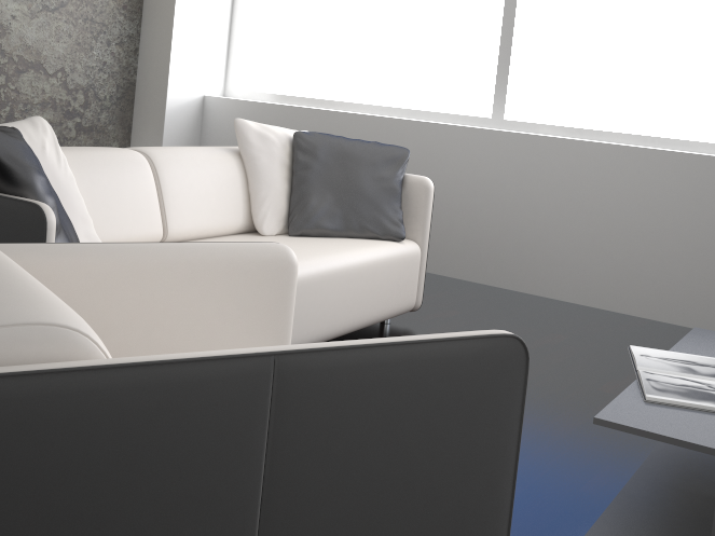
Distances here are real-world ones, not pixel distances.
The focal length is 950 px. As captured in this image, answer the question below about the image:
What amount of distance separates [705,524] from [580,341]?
1.86 meters

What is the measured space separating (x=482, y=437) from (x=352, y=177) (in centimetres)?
271

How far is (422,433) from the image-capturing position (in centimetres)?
142

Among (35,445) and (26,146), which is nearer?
(35,445)

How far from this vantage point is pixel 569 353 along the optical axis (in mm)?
4078

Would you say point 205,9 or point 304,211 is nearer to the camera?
point 304,211

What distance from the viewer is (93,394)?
1.12m

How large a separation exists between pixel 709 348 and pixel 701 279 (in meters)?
1.84

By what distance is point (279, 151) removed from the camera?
407 cm

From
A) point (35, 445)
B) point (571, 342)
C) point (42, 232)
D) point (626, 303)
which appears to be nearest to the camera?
point (35, 445)

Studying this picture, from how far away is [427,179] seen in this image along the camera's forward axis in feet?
13.7

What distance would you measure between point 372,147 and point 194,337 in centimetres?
236

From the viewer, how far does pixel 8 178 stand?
2.34 metres

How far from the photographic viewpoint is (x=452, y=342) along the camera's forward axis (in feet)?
4.67

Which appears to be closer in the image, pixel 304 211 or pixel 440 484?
pixel 440 484

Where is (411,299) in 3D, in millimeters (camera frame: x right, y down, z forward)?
(235, 132, 4186)

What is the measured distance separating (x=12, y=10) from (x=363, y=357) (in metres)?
4.64

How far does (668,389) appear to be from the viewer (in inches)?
97.8

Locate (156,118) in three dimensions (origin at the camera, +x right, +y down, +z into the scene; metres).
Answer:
(-1.30, -0.97, 6.09)

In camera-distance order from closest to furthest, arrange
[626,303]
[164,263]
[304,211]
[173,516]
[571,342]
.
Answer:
[173,516], [164,263], [304,211], [571,342], [626,303]

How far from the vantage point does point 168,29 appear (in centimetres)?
596

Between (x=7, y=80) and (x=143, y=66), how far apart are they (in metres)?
1.02

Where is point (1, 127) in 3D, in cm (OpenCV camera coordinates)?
(-91, -36, 241)
